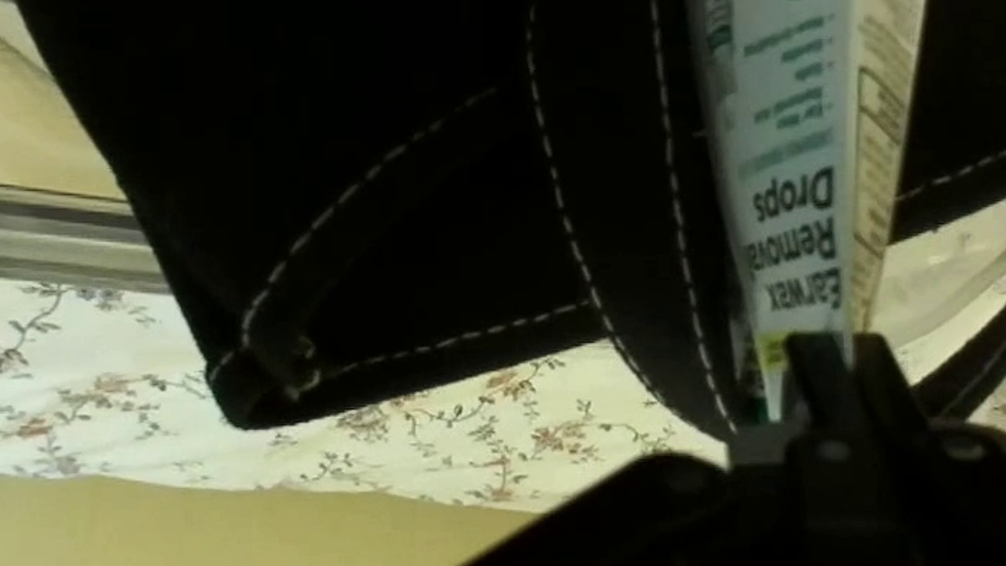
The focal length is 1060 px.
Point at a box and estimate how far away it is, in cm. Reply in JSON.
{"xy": [806, 49], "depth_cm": 16.2}
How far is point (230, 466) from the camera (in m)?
0.854
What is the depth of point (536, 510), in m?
1.007
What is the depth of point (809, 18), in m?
0.162
